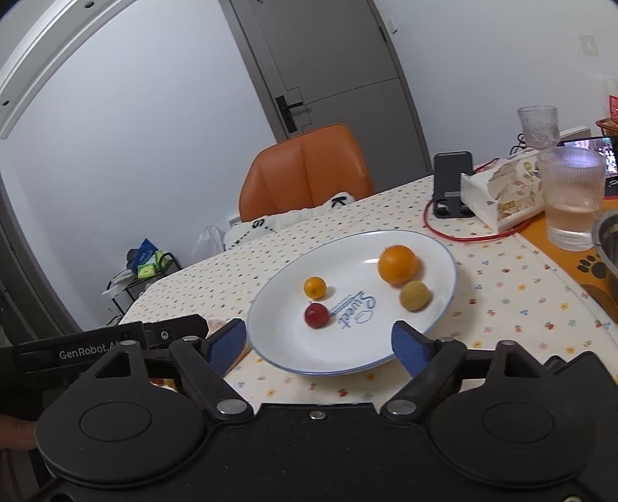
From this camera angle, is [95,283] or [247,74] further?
[95,283]

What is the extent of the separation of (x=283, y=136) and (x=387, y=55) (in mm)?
830

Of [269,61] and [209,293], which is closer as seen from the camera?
[209,293]

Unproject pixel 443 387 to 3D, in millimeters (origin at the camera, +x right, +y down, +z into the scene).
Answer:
(33, 35, 65)

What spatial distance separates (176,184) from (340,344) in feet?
5.96

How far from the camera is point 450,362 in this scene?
7.5 cm

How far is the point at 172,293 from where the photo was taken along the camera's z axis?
0.52 meters

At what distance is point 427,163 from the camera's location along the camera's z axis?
1702 mm

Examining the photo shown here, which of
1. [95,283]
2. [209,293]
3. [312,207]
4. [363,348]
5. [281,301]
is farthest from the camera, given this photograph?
[95,283]

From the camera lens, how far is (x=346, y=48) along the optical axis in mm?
1384

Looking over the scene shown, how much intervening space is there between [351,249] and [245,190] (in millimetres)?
685

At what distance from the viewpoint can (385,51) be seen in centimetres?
139.2

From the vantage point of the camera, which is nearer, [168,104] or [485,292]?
[485,292]

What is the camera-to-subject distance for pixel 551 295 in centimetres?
18.8

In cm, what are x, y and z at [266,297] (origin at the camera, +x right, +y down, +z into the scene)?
(-5.6, 4.5, 30.9)

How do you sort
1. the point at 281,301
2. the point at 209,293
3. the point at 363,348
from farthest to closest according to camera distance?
1. the point at 209,293
2. the point at 281,301
3. the point at 363,348

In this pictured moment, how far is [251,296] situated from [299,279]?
9.6 cm

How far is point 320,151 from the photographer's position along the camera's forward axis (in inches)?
32.28

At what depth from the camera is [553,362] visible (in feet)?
0.44

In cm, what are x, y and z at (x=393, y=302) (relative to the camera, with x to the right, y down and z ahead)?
(7.3, 4.6, 26.9)

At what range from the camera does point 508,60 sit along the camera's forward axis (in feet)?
1.97

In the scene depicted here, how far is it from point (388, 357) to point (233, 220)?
175.9 cm

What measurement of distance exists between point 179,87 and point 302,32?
82.6cm
